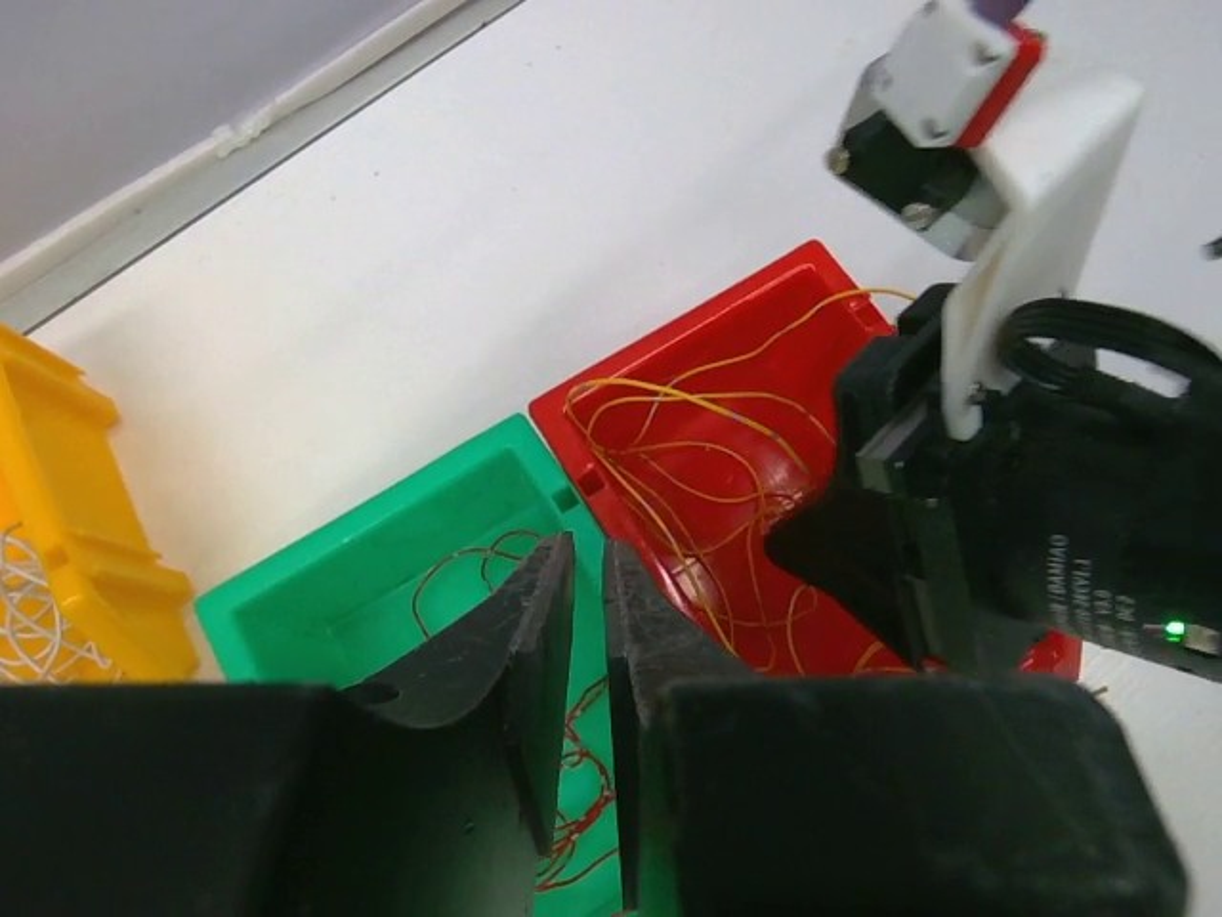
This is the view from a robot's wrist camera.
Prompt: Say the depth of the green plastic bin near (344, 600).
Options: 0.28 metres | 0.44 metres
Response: 0.28 metres

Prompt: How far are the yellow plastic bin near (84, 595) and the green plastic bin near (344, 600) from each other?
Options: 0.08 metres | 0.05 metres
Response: 0.08 metres

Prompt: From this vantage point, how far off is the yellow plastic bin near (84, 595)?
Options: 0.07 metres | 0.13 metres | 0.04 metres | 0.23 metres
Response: 0.23 metres

